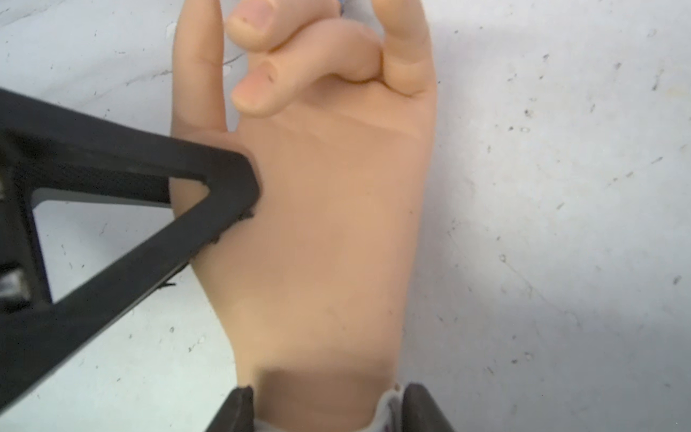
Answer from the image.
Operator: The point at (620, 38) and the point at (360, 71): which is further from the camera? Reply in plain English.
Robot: Of the point at (620, 38) and the point at (360, 71), the camera is farther from the point at (620, 38).
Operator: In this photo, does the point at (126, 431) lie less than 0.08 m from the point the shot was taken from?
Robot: No
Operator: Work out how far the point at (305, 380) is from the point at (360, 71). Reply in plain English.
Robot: A string stretched from the point at (305, 380) to the point at (360, 71) would measure 0.085 m.
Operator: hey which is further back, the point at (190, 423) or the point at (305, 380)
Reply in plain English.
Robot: Looking at the point at (190, 423) and the point at (305, 380), the one further back is the point at (190, 423).
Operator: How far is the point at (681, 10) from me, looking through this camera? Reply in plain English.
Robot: The range from the camera to the point at (681, 10) is 0.142 m.
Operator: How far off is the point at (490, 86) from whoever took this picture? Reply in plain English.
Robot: The range from the camera to the point at (490, 86) is 0.153 m.
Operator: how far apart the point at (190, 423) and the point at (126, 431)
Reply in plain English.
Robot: Between the point at (190, 423) and the point at (126, 431), the distance is 0.034 m.
